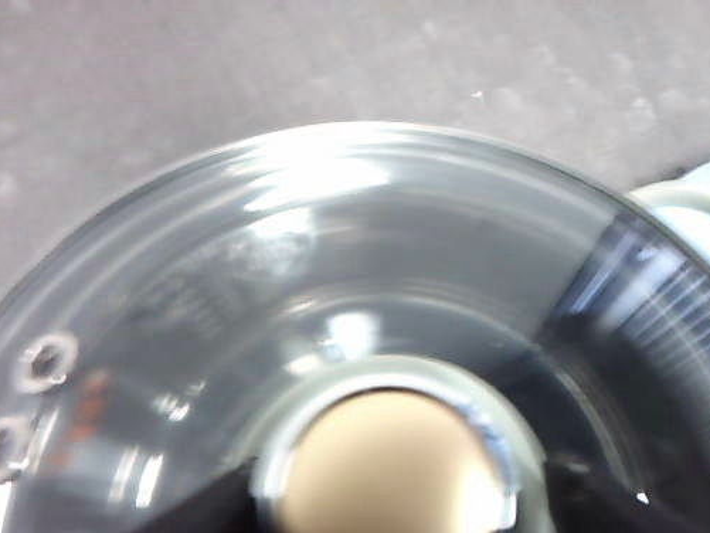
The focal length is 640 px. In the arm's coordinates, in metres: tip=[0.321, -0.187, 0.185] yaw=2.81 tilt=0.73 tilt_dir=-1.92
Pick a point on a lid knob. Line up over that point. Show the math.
Lid knob: at (391, 499)
Where the gripper would land: (412, 471)
Offset right in the picture ≈ -0.004 m
Offset up in the picture ≈ -0.008 m
Picture right, in the arm's axes = (cos(yaw), sin(yaw)) = (cos(2.81), sin(2.81)) = (-0.946, 0.326)
Picture up, in the arm's axes = (-sin(yaw), cos(yaw)) = (-0.326, -0.946)
Move = offset right * picture right + offset up * picture up = -0.004 * (-0.946, 0.326) + (-0.008) * (-0.326, -0.946) = (0.006, 0.006) m
New position = tip + move = (0.321, -0.187) + (0.006, 0.006) = (0.327, -0.181) m
Length of the move = sqrt(0.006^2 + 0.006^2) = 0.008 m
Lined up before the move (within 0.02 m)? 0.008 < 0.02, so yes
